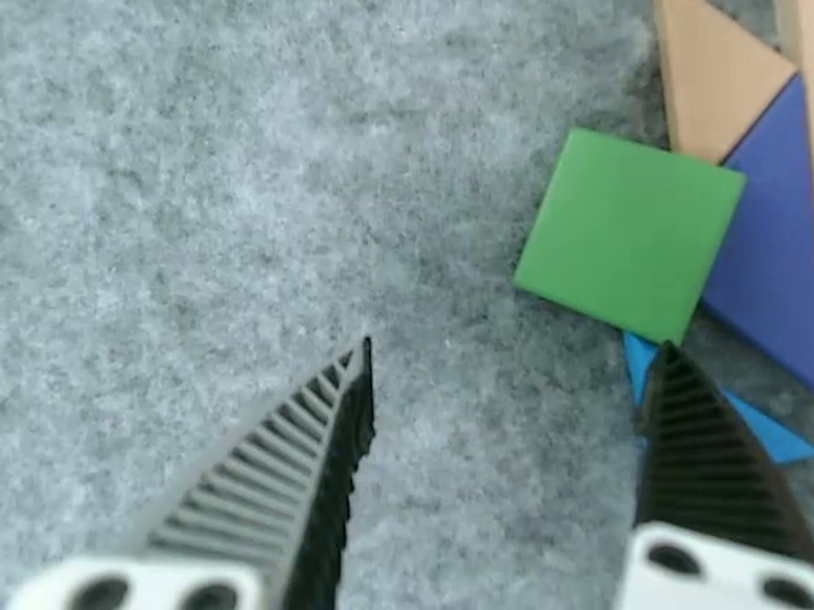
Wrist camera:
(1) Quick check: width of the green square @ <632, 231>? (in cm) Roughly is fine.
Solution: about 3 cm
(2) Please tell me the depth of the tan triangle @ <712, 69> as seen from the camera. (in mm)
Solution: about 130 mm
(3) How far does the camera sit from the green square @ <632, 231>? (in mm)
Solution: about 125 mm
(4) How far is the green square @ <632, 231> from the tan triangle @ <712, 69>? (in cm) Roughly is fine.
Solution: about 4 cm
